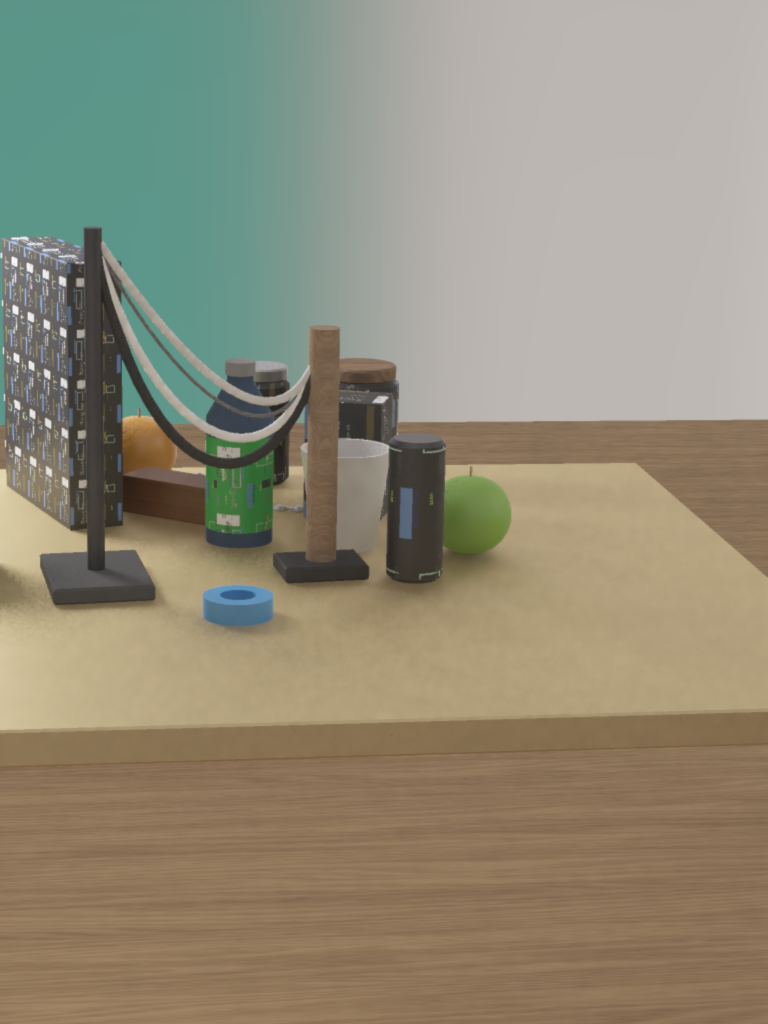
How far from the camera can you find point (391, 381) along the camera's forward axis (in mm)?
2316

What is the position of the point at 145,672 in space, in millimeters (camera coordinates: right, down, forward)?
(-192, 129, 1728)

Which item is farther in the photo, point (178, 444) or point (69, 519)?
point (69, 519)

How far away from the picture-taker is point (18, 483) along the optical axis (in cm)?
229.3

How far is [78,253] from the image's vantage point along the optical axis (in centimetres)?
216.0

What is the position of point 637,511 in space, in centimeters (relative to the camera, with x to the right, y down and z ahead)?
(27.0, -0.1, 228.6)

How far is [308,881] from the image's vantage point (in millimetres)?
3353

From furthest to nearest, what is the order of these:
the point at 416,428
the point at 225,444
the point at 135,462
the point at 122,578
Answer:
the point at 416,428 > the point at 135,462 > the point at 225,444 > the point at 122,578

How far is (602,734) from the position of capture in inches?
65.35

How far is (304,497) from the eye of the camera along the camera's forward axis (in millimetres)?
2222

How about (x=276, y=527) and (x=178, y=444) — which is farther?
(x=276, y=527)

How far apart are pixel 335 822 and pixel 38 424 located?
1530mm

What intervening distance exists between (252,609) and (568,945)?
1.46m

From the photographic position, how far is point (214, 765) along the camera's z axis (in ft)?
12.57

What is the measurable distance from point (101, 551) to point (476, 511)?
364 mm

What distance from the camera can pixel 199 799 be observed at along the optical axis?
3673mm

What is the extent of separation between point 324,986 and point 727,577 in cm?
121.1
